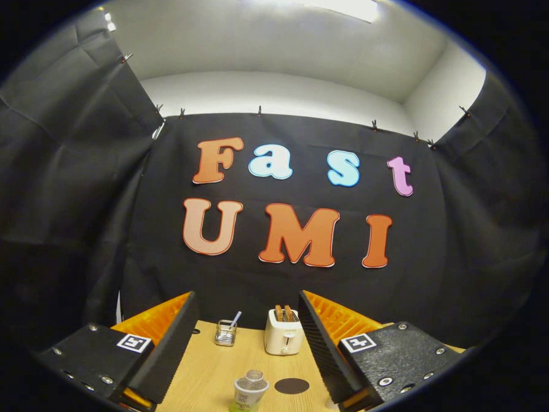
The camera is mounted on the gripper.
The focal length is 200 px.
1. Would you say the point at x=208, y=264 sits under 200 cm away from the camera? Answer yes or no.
Yes.
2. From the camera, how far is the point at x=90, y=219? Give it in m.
0.573 m.
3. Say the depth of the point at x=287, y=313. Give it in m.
Somewhere near 0.689 m.
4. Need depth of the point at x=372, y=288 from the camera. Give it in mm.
About 824 mm.
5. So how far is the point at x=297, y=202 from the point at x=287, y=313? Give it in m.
0.571 m or so.
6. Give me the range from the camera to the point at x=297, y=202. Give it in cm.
The point at x=297, y=202 sits about 95.3 cm away.
